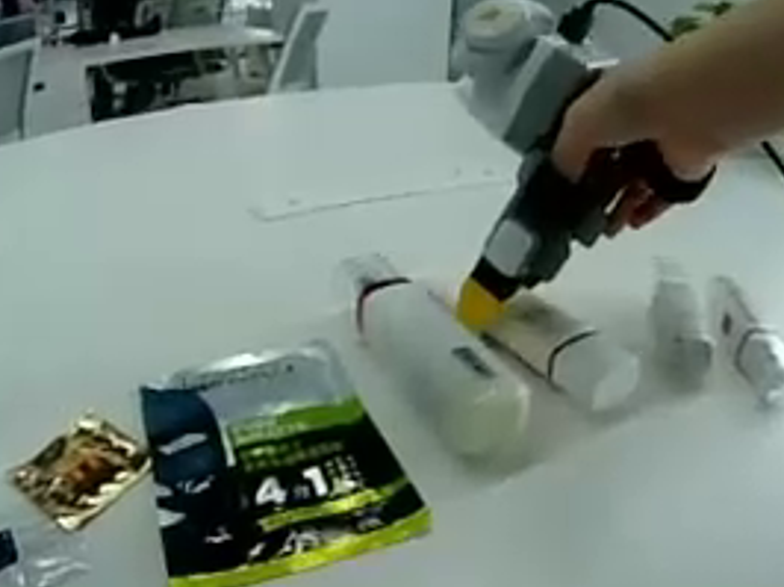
> Suppose the robot picks up the white tube @ [476, 405], then the gold sachet @ [95, 458]. Which way does its hand move between the picks, left or right?
Options: right | left
left
> In pixel coordinates, is x of the gold sachet @ [95, 458] minus x of the white tube @ [476, 405] negative or positive?
Options: negative | positive
negative
